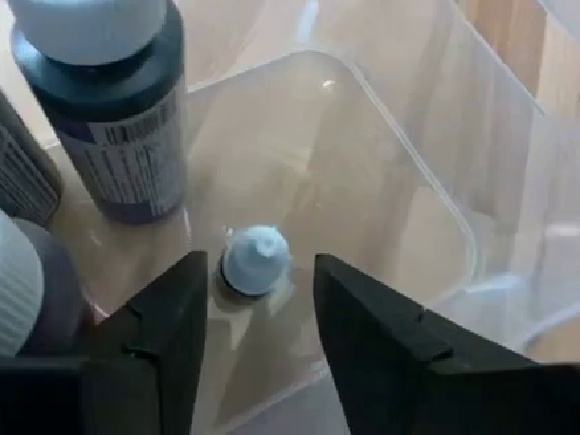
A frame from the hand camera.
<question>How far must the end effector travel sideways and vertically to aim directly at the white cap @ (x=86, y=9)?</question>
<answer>left by 3.5 cm, then up by 6.1 cm</answer>
